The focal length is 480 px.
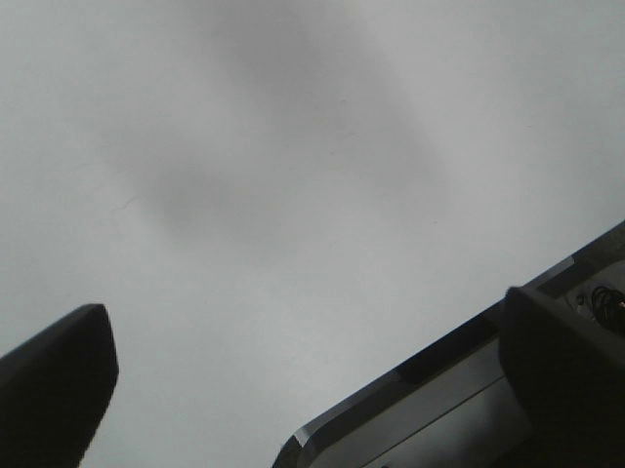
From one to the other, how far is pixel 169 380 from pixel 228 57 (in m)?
0.178

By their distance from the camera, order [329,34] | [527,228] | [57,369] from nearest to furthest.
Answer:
[57,369] → [329,34] → [527,228]

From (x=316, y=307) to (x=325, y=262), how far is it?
0.026m

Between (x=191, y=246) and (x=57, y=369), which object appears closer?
(x=57, y=369)

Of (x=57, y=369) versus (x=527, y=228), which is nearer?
(x=57, y=369)

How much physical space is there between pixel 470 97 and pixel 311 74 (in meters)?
0.090

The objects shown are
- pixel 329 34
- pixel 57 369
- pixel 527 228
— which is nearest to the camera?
pixel 57 369

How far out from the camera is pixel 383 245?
0.894 feet

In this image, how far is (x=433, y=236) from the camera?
27.6 centimetres

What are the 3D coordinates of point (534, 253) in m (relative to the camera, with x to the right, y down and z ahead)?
(0.132, 0.024, 0.285)

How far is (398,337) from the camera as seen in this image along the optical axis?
282 millimetres

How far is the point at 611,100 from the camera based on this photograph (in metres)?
0.279

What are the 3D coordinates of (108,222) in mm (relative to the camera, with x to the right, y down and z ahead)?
(-105, 5, 253)

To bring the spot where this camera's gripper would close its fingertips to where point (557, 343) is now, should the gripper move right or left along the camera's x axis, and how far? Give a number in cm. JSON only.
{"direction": "right", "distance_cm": 5.0}

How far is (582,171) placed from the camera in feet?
0.926

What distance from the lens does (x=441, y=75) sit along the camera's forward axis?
265 mm

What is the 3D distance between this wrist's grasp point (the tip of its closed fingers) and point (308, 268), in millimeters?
148

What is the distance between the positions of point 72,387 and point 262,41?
0.196 meters

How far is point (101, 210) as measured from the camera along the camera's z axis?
252 millimetres

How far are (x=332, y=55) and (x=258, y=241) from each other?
0.352 ft

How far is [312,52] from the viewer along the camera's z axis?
25.3cm

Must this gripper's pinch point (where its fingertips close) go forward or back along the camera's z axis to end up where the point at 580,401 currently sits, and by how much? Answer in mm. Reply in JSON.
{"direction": "back", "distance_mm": 29}

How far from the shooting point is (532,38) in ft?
0.881

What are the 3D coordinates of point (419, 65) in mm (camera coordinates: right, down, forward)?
(59, -80, 262)

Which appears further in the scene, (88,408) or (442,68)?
(442,68)

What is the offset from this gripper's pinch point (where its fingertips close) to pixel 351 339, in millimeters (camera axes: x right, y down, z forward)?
(23, 42, 157)

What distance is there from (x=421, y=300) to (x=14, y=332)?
8.72 inches
